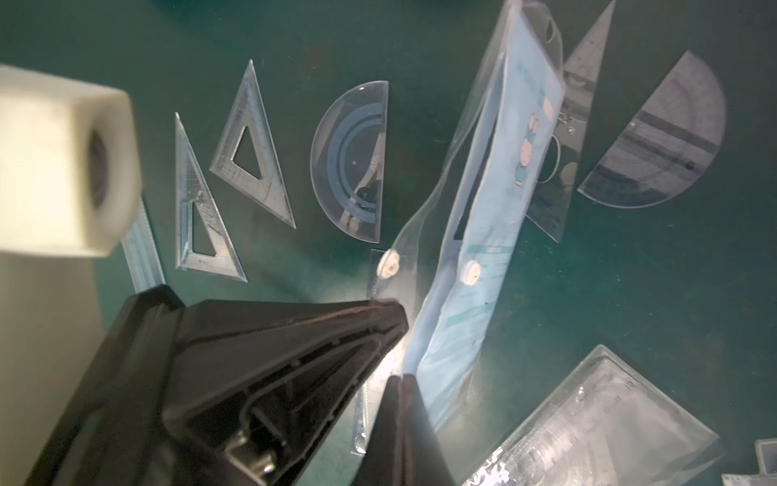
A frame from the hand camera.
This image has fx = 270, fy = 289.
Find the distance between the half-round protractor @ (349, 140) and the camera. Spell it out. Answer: twenty centimetres
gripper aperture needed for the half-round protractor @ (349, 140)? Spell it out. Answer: six centimetres
